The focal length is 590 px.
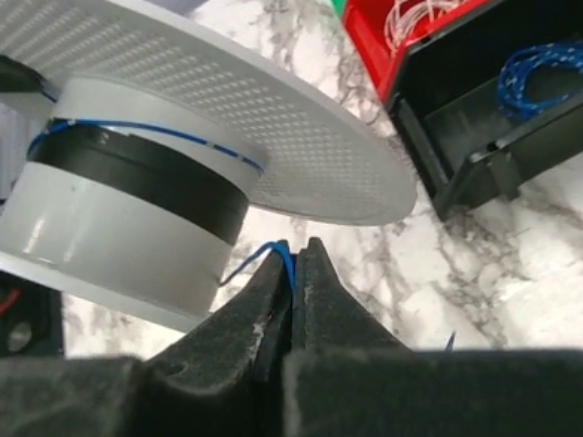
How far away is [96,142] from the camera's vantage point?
0.19 meters

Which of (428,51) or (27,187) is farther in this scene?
(428,51)

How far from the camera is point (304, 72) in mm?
597

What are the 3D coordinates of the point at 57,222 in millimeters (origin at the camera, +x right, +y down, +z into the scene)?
(-71, 1, 182)

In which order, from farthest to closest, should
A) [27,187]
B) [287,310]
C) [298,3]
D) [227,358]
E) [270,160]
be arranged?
[298,3]
[270,160]
[27,187]
[287,310]
[227,358]

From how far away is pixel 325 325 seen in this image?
0.09m

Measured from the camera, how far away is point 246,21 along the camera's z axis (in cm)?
67.9

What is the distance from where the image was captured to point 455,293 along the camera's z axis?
428mm

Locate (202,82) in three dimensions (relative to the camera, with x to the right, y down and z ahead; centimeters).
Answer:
(-2.7, -4.1, 17.4)

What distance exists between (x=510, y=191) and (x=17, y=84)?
1.078 feet

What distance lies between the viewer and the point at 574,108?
354 mm

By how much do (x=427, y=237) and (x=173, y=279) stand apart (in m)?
0.30

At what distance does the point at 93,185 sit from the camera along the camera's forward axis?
7.24 inches

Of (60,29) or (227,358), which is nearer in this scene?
(227,358)

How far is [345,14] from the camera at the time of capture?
0.54 m

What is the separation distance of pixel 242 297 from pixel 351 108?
0.46 metres

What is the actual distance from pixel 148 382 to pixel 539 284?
405mm
